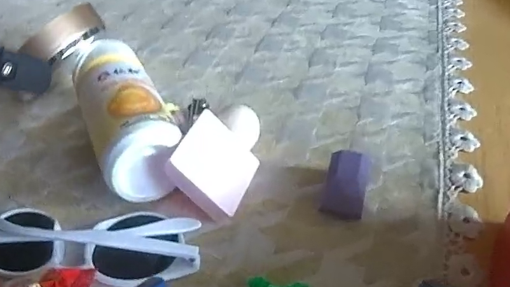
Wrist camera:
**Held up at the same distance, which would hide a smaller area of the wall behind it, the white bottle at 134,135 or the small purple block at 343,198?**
the small purple block

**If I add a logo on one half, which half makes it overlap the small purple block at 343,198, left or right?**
right

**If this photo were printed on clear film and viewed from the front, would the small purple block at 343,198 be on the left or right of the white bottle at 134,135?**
right

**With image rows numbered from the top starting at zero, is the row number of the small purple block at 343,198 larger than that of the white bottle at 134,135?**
yes

